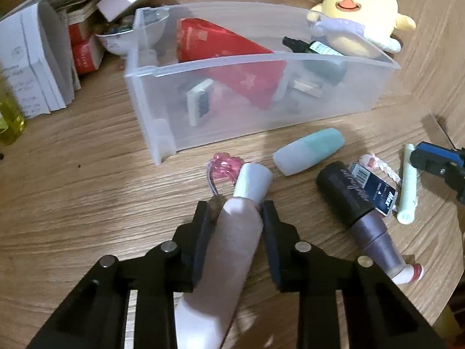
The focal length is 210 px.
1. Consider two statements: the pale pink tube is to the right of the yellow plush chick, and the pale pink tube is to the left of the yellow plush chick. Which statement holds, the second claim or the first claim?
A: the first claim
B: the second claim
B: the second claim
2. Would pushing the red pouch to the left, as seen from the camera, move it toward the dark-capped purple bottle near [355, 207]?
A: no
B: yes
A: no
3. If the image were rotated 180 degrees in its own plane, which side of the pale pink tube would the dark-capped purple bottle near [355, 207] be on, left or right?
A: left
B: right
A: left
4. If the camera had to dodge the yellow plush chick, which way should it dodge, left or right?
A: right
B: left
B: left
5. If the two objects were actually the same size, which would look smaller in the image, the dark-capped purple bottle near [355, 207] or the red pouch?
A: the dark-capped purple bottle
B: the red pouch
B: the red pouch
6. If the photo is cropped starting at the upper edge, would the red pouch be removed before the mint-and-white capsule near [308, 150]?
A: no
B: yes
B: yes
